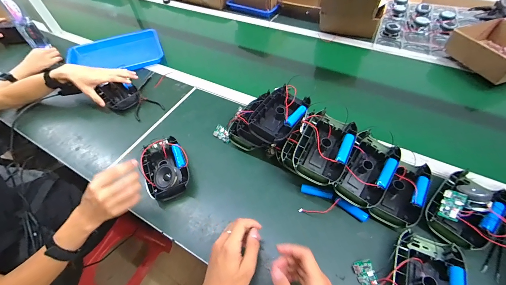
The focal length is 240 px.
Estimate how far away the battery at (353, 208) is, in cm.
47.9
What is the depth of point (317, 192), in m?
0.502
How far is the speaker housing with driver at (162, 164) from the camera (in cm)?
55.0
